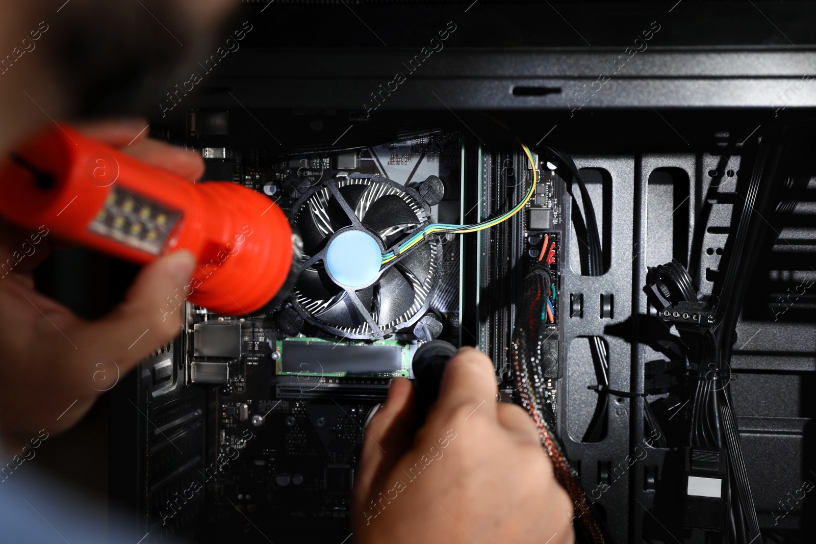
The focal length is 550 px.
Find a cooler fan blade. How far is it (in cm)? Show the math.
Location: (394, 295)
Opposite edges: (389, 322), (397, 265)
Span in pixels = √((397 - 389)² + (322 - 265)²) = 58 px
Real span ≈ 3.3 cm
Depth = focal length × real span / span in pixels = 550 × 3.3 / 58 = 31.3 cm
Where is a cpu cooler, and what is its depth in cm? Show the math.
Location: (357, 255)
Opposite edges: (356, 174), (371, 337)
Span in pixels = √((371 - 356)² + (337 - 174)²) = 164 px
Real span ≈ 9.1 cm
Depth = focal length × real span / span in pixels = 550 × 9.1 / 164 = 30.5 cm
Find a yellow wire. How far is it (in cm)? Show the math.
Location: (479, 225)
Opposite edges: (383, 262), (538, 179)
Span in pixels = √((538 - 383)² + (262 - 179)²) = 176 px
Real span ≈ 9.4 cm
Depth = focal length × real span / span in pixels = 550 × 9.4 / 176 = 29.4 cm
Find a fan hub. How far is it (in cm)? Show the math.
Location: (353, 258)
Opposite edges: (342, 232), (365, 285)
Span in pixels = √((365 - 342)² + (285 - 232)²) = 58 px
Real span ≈ 3.1 cm
Depth = focal length × real span / span in pixels = 550 × 3.1 / 58 = 29.4 cm
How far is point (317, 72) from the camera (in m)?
0.23
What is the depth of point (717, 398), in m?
0.29
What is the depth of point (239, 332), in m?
0.32
